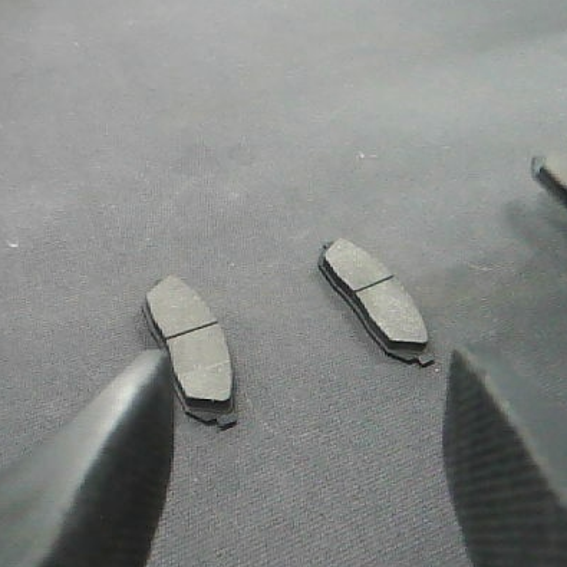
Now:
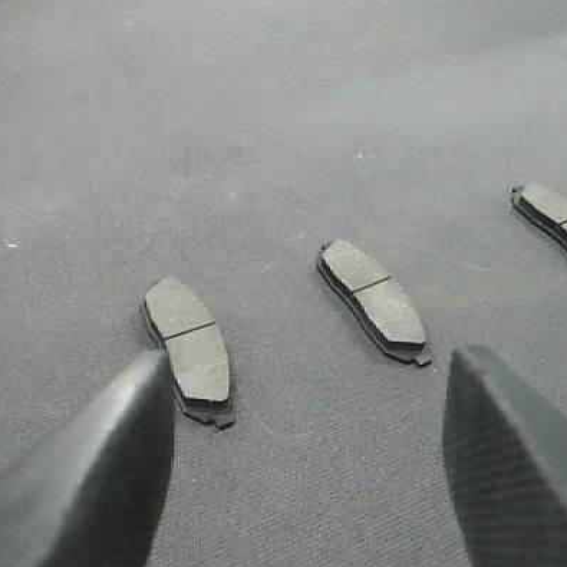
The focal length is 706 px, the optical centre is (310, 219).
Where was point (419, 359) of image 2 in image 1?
[422, 359]
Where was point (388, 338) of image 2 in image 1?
[390, 337]
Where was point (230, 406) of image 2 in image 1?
[232, 406]
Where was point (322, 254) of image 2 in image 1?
[324, 254]
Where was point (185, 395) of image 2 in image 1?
[187, 395]
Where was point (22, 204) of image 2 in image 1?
[23, 203]
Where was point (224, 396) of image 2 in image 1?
[226, 396]
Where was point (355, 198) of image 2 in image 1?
[356, 197]
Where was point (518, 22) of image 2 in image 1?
[520, 20]
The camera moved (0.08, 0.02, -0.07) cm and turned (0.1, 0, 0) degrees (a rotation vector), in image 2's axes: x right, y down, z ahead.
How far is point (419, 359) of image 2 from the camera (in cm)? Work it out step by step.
Same point in image 1: (422, 359)
Lens distortion: small
With the camera's turn undone = (422, 359) rotated by (-0.1, 0, 0) degrees = (422, 360)
Disparity in x = 422 - 419 = 3 px, too small to triangulate
Estimated depth ≈ 42.1 cm
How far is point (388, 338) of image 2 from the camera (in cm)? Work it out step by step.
Same point in image 1: (390, 337)
Lens distortion: small
With the camera's turn undone = (390, 337) rotated by (-0.1, 0, 0) degrees = (390, 338)
Disparity in x = 390 - 388 = 2 px, too small to triangulate
Estimated depth ≈ 42.0 cm
